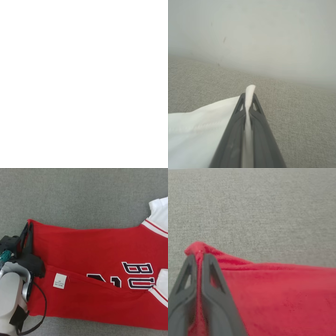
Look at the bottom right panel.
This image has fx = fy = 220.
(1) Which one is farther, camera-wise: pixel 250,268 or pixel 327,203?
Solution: My answer is pixel 327,203.
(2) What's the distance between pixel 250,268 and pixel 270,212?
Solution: Roughly 6.9 centimeters.
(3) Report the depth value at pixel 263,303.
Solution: About 12.2 centimeters from the camera.
